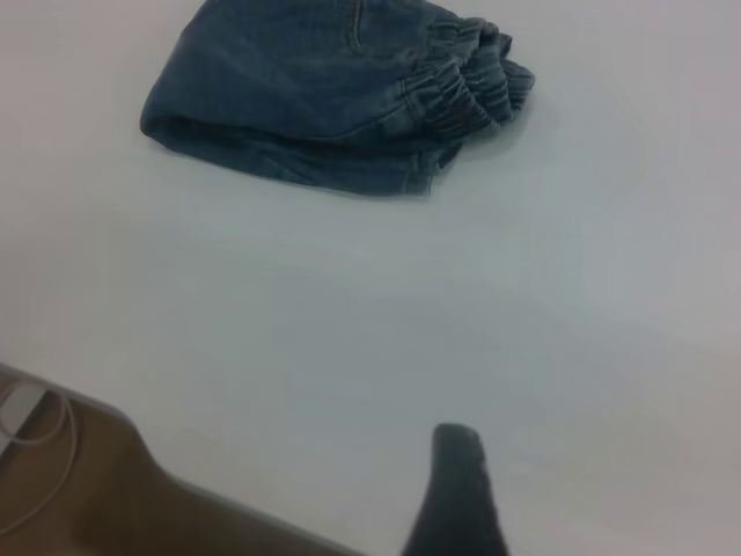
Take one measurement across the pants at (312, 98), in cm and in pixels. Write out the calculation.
Actual size: about 29.6 cm
Edge pixels: (147, 98), (527, 98)
Size in pixels = 527 - 147 = 380 px
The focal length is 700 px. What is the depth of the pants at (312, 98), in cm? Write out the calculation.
Distance from the camera = focal length * actual size / size in pixels = 700 * 29.6 / 380 = 54.5 cm
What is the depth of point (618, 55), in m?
0.62
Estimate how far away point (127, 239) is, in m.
0.53
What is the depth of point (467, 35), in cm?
55.3
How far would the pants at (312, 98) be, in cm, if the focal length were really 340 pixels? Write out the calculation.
Distance from the camera = focal length * actual size / size in pixels = 340 * 29.6 / 380 = 26.5 cm
